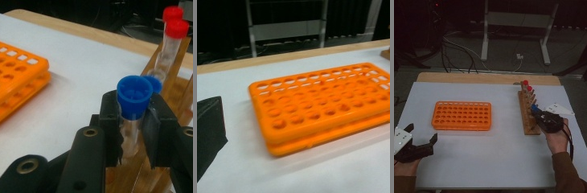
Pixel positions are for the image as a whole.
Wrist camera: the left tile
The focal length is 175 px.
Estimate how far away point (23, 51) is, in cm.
27.5
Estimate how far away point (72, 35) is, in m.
0.42
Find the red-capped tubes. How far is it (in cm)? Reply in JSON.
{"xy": [175, 27], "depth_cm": 16.1}
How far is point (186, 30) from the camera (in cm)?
16.3
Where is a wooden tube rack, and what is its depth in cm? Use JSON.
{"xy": [179, 91], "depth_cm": 26.8}
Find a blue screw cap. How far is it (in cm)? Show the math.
Location: (133, 105)
Edges: (134, 75), (134, 119)
Size in the image = 119 - 75 = 44 px
Physical size: about 1.9 cm
Distance from the camera = focal length * physical size / size in the image = 175 * 1.9 / 44 = 7.6 cm
